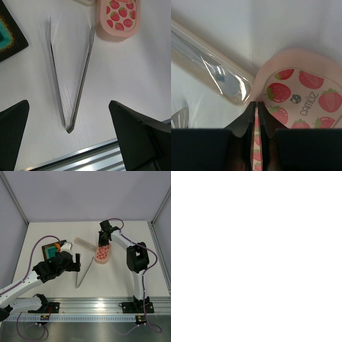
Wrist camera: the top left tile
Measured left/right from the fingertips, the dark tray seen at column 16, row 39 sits 0.124 metres to the left.
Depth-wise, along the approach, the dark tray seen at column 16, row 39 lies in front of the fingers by 0.199 metres.
